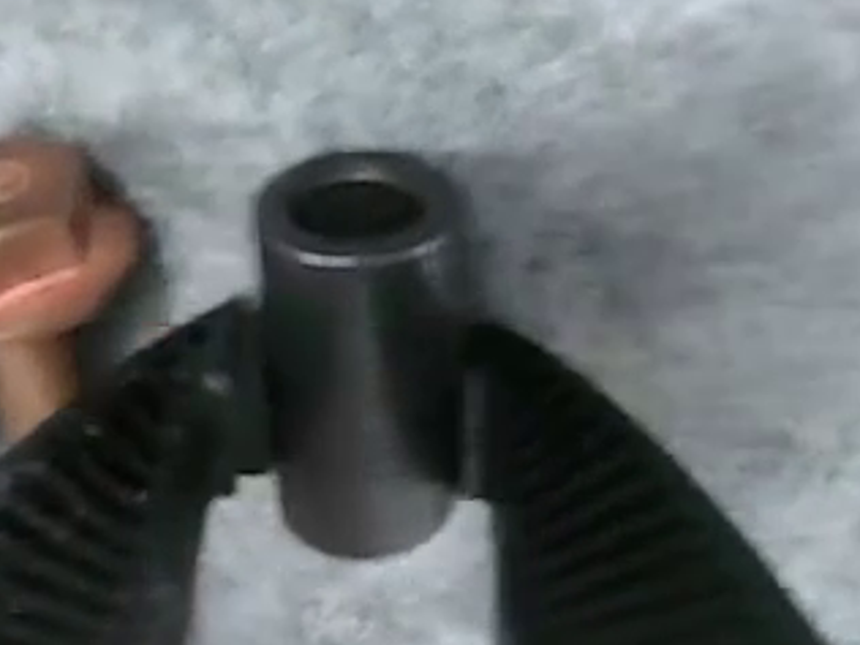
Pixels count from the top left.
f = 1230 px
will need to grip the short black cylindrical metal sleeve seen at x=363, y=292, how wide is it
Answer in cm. Approximately 1.8 centimetres.
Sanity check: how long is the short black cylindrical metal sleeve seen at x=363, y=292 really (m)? About 0.040 metres, I think.
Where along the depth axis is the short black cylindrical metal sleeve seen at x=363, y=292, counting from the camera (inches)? 4.1 inches from the camera.
